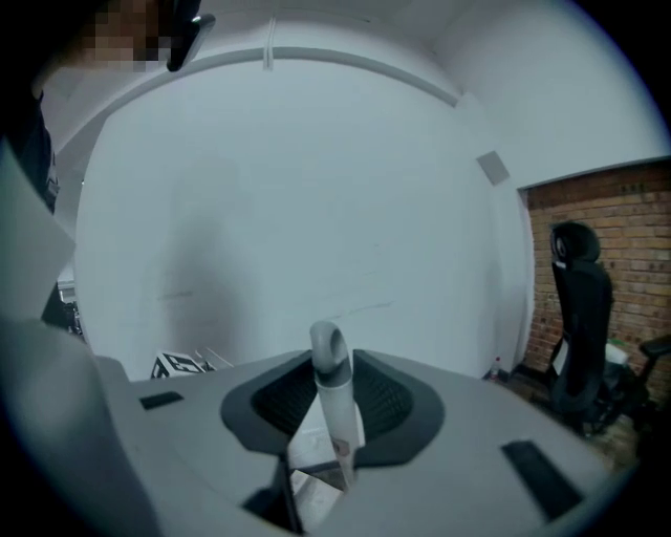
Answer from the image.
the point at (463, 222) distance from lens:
64.3 centimetres
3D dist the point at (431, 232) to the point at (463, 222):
26.0 centimetres
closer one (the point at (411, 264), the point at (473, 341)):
the point at (411, 264)
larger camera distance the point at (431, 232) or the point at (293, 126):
the point at (431, 232)
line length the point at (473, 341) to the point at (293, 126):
133.4 centimetres
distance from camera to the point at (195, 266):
36.9 centimetres
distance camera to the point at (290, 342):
44.8 centimetres
